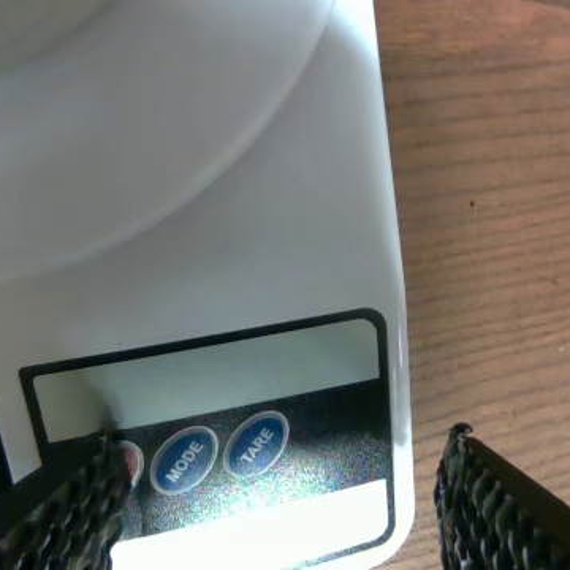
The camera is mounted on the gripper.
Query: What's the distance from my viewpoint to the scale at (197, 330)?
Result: 93 millimetres
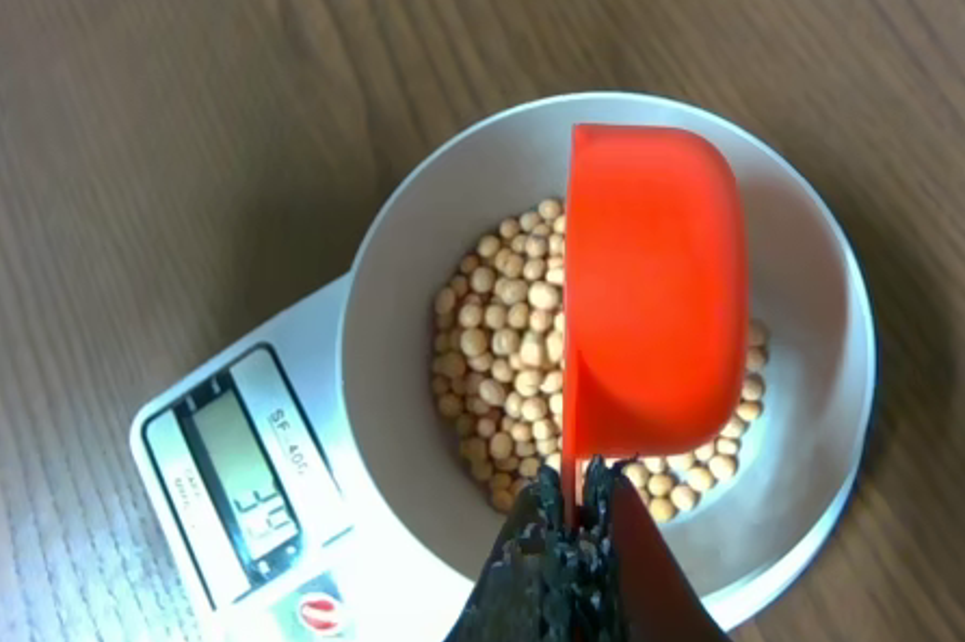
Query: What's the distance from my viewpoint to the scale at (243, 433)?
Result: 225 millimetres
